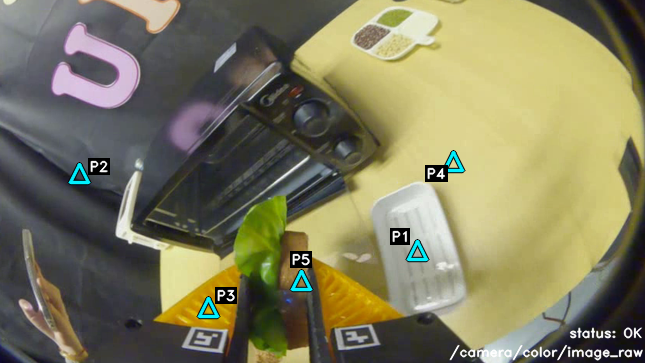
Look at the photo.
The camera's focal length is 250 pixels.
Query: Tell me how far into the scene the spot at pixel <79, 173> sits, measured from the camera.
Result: It's roughly 67.5 centimeters from the lens.
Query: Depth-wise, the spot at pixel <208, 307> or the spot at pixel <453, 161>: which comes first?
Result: The spot at pixel <208, 307> is nearer the lens.
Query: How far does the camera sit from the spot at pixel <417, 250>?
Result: The depth is 25.3 centimeters.
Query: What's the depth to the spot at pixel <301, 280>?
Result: 11.6 centimeters from the camera.
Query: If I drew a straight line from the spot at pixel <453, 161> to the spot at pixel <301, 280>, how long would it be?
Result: That's roughly 24.4 centimeters.
